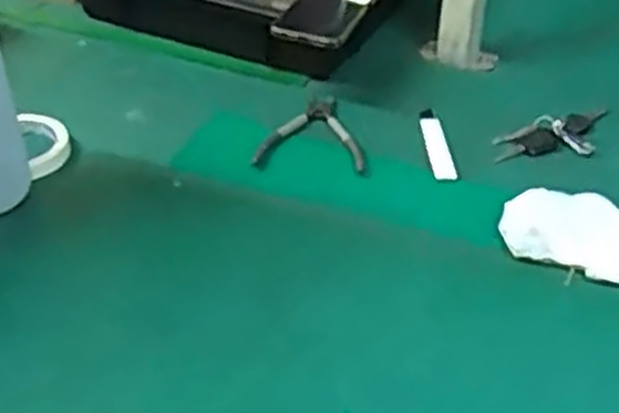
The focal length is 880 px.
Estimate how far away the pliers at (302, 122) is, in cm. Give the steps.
Edge pixels: (252, 157), (367, 166)
Actual size across the view ≈ 12.1 cm
Size in the image = √((367 - 252)² + (166 - 157)²) = 115 px
Depth = focal length · actual size / size in the image = 880 · 12.1 / 115 = 92.6 cm
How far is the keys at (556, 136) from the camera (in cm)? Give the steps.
Edge pixels: (495, 161), (607, 112)
Actual size across the view ≈ 12.9 cm
Size in the image = √((607 - 495)² + (161 - 112)²) = 122 px
Depth = focal length · actual size / size in the image = 880 · 12.9 / 122 = 93.0 cm
